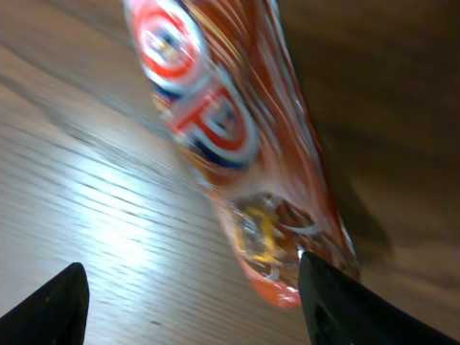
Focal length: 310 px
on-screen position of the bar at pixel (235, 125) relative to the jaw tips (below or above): above
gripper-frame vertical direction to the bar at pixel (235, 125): up
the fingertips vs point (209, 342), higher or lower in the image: higher
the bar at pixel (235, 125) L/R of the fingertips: right
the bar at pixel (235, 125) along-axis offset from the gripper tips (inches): 1.2
